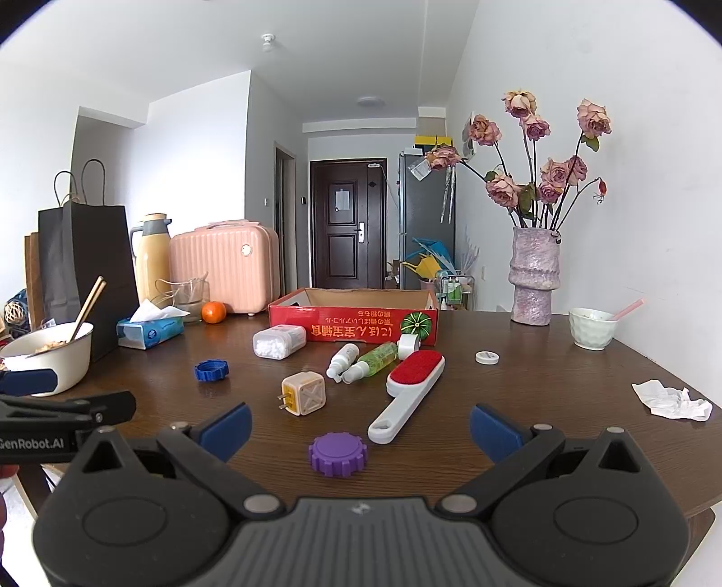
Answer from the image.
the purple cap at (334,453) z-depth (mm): 286
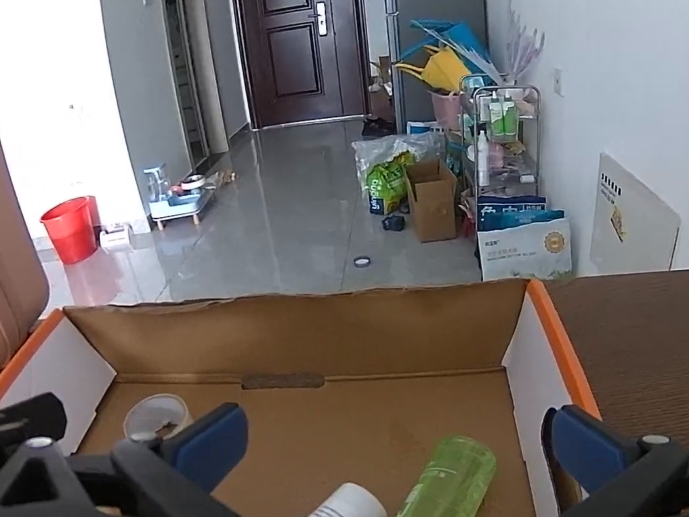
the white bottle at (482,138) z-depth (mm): 1707
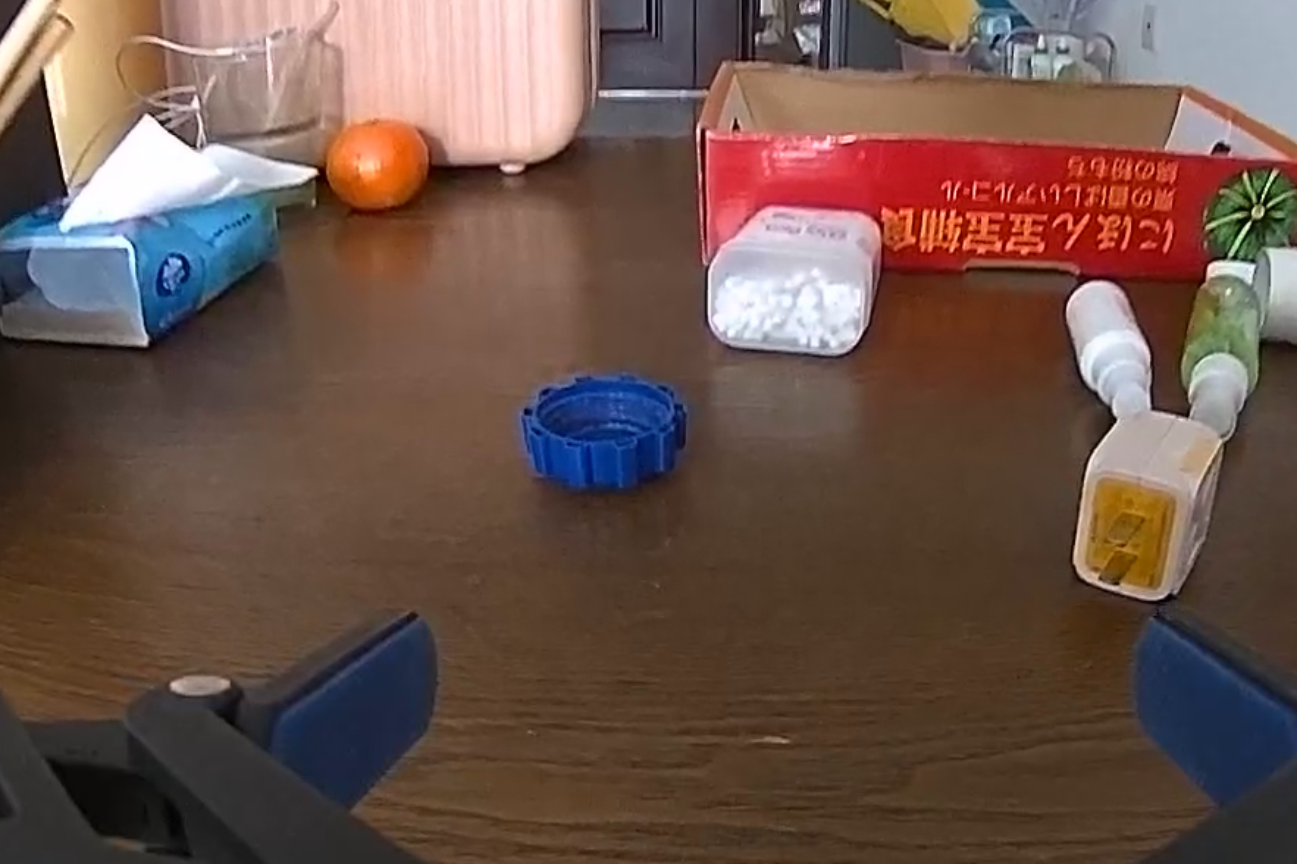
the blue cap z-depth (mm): 370
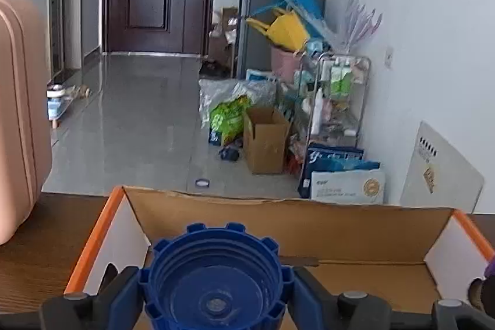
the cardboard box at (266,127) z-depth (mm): 2121
